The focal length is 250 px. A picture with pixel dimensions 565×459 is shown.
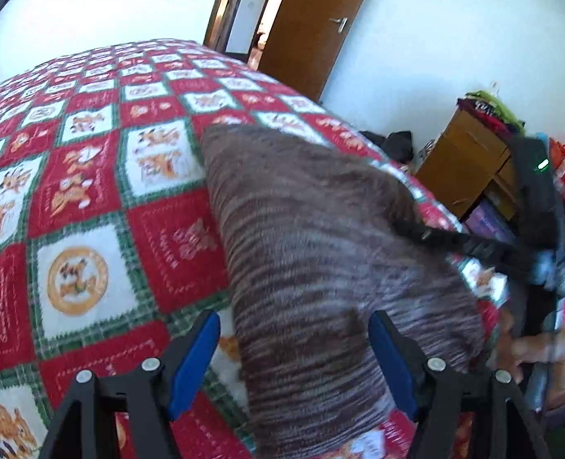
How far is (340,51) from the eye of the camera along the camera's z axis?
1732mm

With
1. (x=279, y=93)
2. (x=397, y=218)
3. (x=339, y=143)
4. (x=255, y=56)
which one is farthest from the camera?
(x=255, y=56)

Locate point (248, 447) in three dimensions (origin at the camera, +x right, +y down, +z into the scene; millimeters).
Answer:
(-19, 110, 92)

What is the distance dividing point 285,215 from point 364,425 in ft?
0.39

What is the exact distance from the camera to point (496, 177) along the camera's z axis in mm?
812

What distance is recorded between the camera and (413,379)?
61 millimetres

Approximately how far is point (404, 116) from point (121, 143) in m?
1.85

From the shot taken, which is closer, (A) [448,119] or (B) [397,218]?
(B) [397,218]

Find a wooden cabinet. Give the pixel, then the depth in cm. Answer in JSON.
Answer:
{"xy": [464, 161], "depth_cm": 90.4}

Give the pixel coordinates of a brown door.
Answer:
[320, 22]

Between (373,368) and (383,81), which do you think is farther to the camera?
(383,81)

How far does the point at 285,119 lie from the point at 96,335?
36.8 centimetres

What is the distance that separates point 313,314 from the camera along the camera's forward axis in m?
0.11

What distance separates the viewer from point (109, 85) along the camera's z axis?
0.34 meters

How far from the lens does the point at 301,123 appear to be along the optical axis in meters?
0.38

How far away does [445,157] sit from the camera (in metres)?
0.97

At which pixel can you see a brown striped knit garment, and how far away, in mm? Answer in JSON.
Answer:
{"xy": [320, 256], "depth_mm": 128}

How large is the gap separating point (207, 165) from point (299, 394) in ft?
0.56

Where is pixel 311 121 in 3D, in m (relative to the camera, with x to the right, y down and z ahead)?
(0.047, -0.181, 0.395)

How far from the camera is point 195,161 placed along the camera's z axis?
9.24 inches
